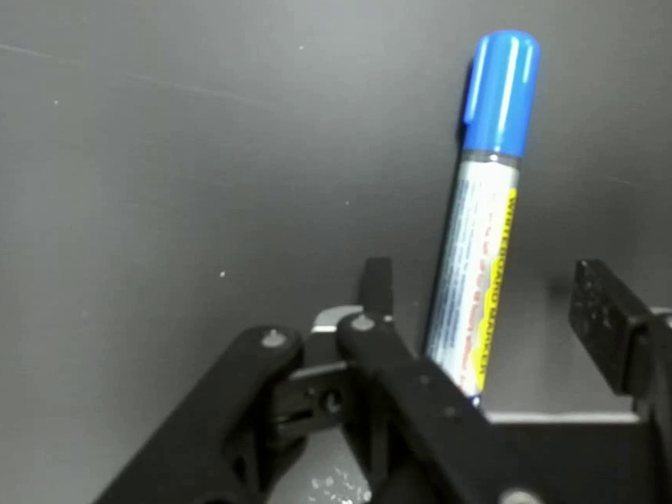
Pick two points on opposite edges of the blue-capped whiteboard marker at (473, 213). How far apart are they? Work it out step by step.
Actual size ≈ 1.9 cm
Endpoints: (449, 210), (512, 220)
Size in pixels = sqrt((512 - 449)^2 + (220 - 210)^2) = 64 px
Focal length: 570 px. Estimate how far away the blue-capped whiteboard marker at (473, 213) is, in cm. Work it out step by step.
Distance = focal length * actual size / size in pixels = 570 * 1.9 / 64 = 16.9 cm
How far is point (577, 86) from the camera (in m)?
0.18
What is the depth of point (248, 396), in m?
0.10
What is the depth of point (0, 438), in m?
0.17
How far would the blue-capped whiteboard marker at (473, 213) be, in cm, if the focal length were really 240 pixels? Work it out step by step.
Distance = focal length * actual size / size in pixels = 240 * 1.9 / 64 = 7.1 cm
